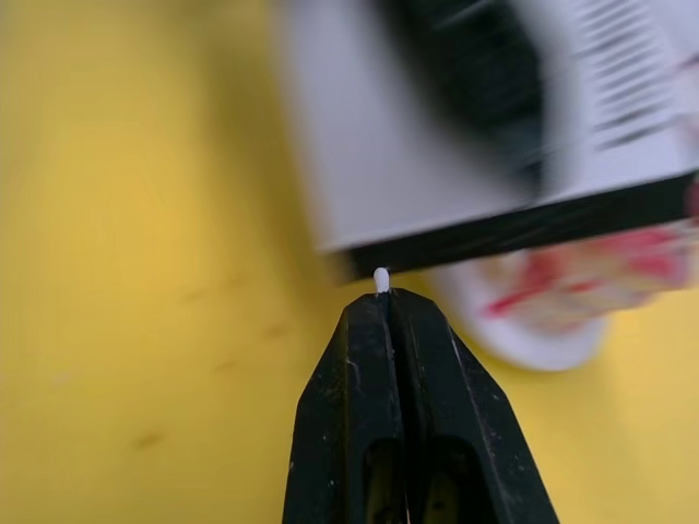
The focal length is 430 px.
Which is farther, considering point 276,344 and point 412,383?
point 276,344

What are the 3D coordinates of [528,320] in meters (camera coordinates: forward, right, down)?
(0.187, 0.077, 0.024)

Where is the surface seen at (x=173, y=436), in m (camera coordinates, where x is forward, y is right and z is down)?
(0.123, -0.051, 0.049)

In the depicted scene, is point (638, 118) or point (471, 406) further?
point (638, 118)

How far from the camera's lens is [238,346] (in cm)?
14.0

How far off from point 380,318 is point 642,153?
70 mm

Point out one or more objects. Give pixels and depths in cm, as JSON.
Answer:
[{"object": "match", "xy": [380, 281], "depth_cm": 9.4}]

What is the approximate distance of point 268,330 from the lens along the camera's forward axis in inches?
5.71

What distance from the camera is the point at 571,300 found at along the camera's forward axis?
0.545 feet

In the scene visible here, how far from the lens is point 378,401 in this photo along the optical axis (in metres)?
0.062

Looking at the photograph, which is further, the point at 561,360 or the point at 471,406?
the point at 561,360

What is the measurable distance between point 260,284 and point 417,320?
8.4cm

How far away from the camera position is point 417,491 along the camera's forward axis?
64mm

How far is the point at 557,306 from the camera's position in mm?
173

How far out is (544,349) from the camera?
0.194 m

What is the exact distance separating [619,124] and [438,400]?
78mm

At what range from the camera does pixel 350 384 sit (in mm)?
65

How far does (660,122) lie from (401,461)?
93mm
